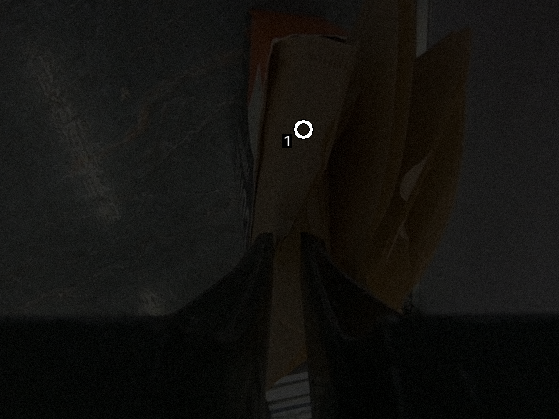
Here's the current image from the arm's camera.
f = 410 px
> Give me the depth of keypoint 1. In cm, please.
The depth at keypoint 1 is 14 cm.
